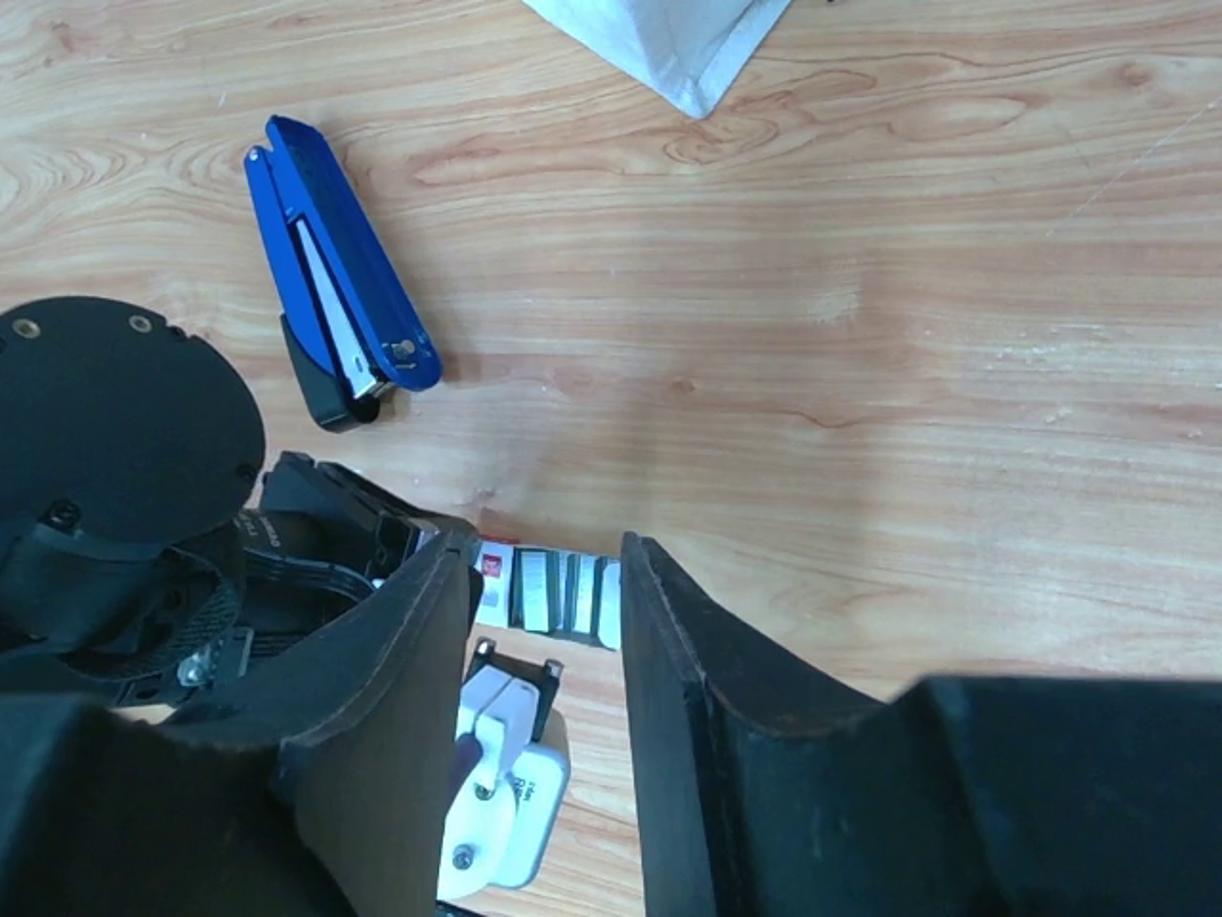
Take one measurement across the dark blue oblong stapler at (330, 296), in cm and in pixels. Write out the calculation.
Real size ≈ 13.8 cm
Endpoints: (256, 147), (380, 397)
Apparent size = √((380 − 256)² + (397 − 147)²) = 279 px
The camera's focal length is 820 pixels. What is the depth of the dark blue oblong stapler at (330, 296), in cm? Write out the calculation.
Distance = focal length × real size ÷ apparent size = 820 × 13.8 ÷ 279 = 40.6 cm
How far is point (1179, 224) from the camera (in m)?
0.27
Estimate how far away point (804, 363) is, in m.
0.32
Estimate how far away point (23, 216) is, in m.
0.53
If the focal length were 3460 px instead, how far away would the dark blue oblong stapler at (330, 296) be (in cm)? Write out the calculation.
Distance = focal length × real size ÷ apparent size = 3460 × 13.8 ÷ 279 = 171.1 cm
